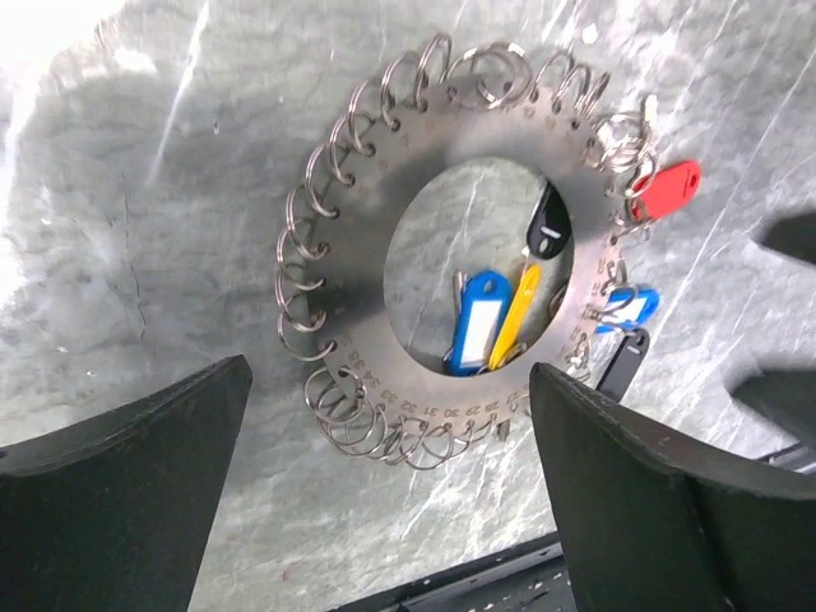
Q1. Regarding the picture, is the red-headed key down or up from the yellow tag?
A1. up

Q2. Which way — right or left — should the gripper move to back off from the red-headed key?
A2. left

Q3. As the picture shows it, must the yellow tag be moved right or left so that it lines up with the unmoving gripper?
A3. left

